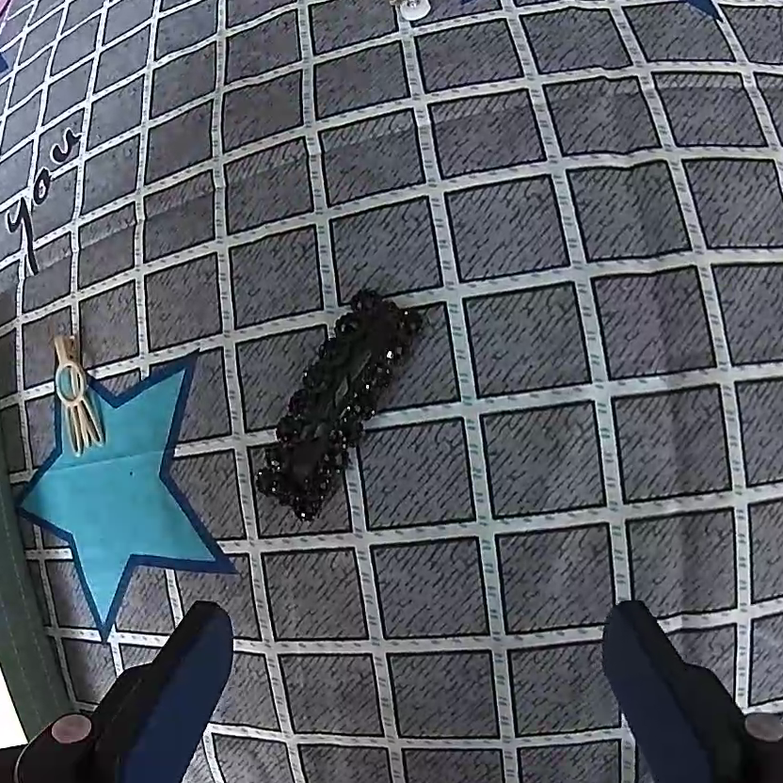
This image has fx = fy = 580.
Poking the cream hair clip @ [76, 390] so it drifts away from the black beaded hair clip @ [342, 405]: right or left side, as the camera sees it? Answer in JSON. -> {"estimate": "right"}
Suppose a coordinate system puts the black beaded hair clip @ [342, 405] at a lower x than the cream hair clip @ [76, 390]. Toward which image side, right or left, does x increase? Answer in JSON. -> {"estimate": "left"}
